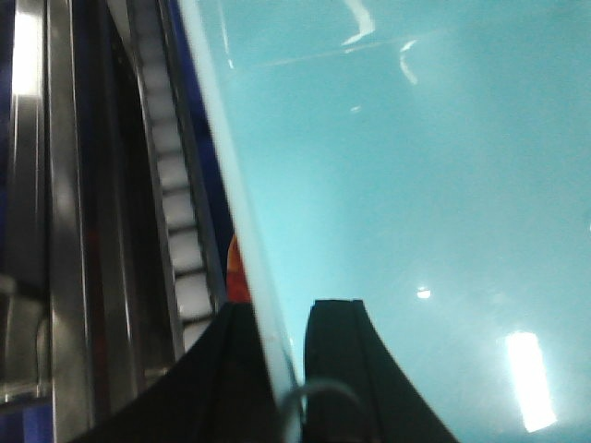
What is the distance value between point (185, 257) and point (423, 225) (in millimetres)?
205

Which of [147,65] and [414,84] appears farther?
[147,65]

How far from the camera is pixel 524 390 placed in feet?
0.621

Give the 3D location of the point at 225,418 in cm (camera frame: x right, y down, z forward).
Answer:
(-0.9, 3.4, 7.2)

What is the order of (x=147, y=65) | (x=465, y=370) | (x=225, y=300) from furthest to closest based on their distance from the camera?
(x=147, y=65)
(x=225, y=300)
(x=465, y=370)

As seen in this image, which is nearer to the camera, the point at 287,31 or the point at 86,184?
the point at 287,31

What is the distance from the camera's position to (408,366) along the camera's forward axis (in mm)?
200

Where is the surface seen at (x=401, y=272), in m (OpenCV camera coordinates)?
(0.051, 0.032, 0.202)

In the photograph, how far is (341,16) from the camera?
209mm

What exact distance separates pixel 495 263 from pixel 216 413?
0.546ft

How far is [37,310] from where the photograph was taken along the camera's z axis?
31.5cm

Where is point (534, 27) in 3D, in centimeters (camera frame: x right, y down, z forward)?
(12.6, -8.8, 23.3)

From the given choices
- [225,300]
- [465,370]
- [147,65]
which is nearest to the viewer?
[465,370]

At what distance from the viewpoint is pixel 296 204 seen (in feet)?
0.717

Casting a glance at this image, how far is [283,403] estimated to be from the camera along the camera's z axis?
0.077 metres

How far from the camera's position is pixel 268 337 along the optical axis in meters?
0.088

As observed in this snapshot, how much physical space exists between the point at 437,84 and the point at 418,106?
0.015 meters

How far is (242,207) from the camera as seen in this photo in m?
0.112

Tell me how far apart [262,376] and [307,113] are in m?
0.161

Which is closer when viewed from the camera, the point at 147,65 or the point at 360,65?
the point at 360,65

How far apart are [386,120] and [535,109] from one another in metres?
0.072

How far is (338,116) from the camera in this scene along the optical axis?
221 millimetres
